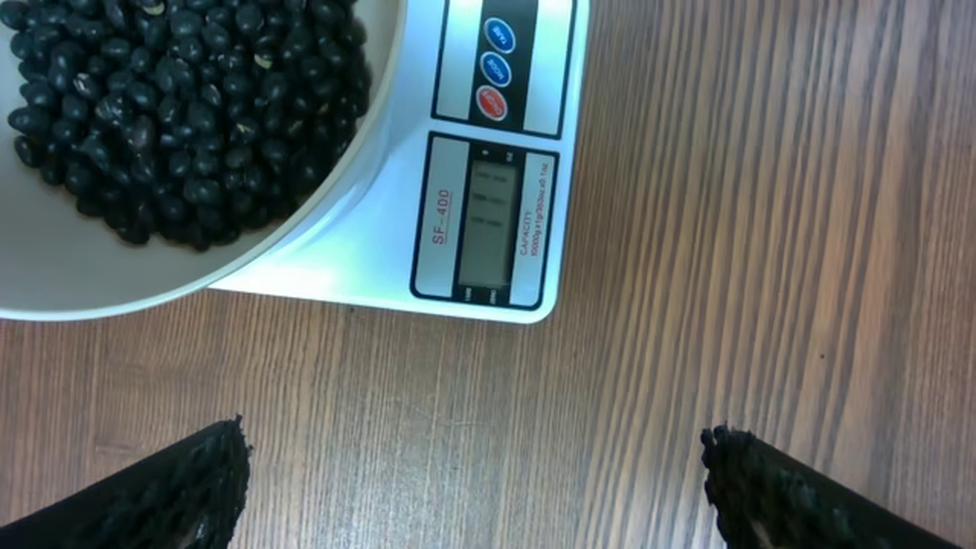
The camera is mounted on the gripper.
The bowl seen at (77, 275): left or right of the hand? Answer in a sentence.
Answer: The bowl seen at (77, 275) is positioned to the gripper's left.
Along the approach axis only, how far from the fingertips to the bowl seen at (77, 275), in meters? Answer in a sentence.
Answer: Along the gripper's pointing direction, the bowl seen at (77, 275) lies ahead of the fingertips by 0.059 meters.
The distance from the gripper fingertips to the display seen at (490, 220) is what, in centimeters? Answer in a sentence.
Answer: The display seen at (490, 220) lies roughly 12.3 centimeters from the fingertips.
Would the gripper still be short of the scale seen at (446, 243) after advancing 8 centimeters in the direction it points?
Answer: yep
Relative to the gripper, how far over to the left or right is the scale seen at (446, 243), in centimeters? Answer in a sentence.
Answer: With respect to the gripper tips, the lateral displacement of the scale seen at (446, 243) is 1.7 centimeters to the left.
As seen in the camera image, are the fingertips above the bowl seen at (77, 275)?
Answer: Nope.
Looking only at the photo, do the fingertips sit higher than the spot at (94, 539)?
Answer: Yep.
